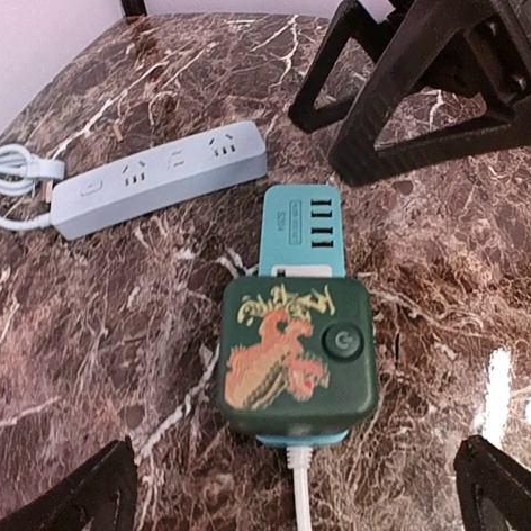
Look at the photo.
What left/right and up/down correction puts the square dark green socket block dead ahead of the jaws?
1 mm to the left, then 4 mm up

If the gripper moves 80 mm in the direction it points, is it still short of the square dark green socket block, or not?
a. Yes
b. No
b.

